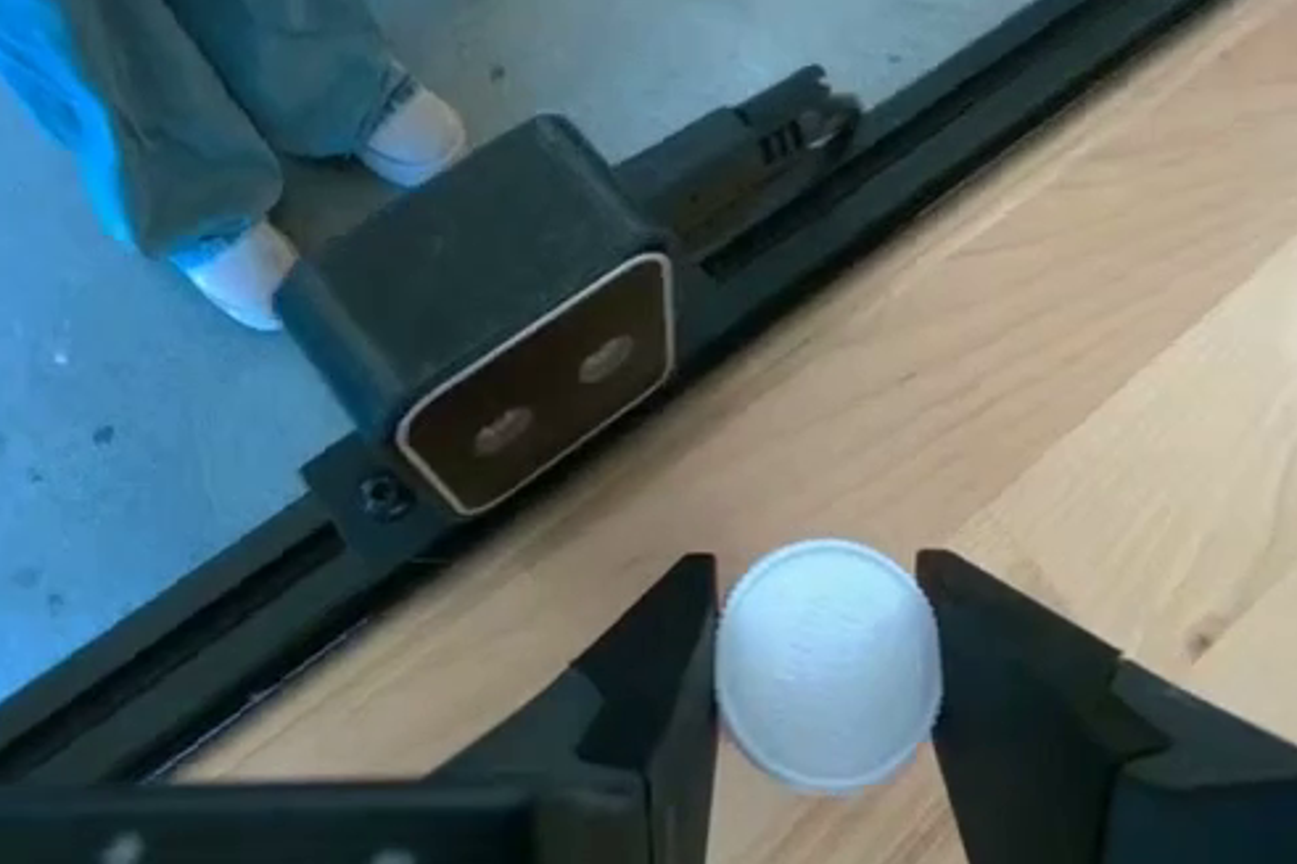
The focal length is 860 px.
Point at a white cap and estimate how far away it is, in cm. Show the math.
Pixel: (828, 630)
Endpoints: (828, 540), (828, 791)
Span in pixels = 791 - 540 = 251 px
Real span ≈ 2.7 cm
Depth = focal length × real span / span in pixels = 860 × 2.7 / 251 = 9.3 cm
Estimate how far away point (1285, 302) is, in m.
0.184
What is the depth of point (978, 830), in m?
0.092
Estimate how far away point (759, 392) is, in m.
0.169
